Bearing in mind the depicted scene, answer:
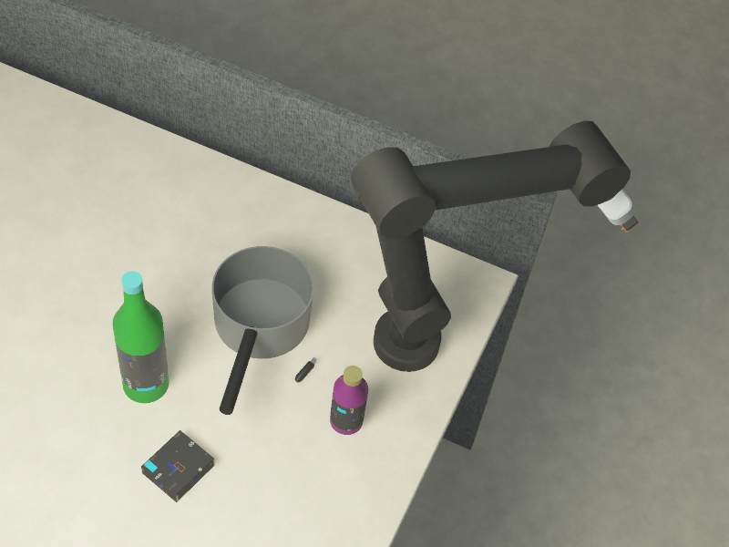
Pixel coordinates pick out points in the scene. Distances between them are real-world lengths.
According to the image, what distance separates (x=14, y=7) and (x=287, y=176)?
633mm

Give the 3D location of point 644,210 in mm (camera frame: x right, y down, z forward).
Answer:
(790, -179, 3399)

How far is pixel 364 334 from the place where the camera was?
208.6 cm

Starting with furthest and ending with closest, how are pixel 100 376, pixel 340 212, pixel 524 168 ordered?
pixel 340 212
pixel 100 376
pixel 524 168

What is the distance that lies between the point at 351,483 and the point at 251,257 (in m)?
0.430

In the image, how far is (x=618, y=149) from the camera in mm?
3525

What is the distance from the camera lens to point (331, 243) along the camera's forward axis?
2192 mm

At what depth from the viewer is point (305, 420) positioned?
1.980m

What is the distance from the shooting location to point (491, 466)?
2898 mm

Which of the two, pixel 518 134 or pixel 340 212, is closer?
pixel 340 212

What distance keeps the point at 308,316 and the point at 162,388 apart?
0.269 meters

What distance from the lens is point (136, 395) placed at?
195.6 cm

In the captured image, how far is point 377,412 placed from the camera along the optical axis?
2000mm

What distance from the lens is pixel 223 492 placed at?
1.895 m

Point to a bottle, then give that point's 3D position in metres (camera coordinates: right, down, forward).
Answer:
(349, 401), at (-0.024, 0.200, 1.884)

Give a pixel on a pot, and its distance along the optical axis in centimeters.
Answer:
(260, 303), 210.1 centimeters

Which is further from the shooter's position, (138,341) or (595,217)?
(595,217)

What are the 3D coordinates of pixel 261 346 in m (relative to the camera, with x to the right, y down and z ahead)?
(-0.172, 0.122, 2.008)

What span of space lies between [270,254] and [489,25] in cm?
194.4
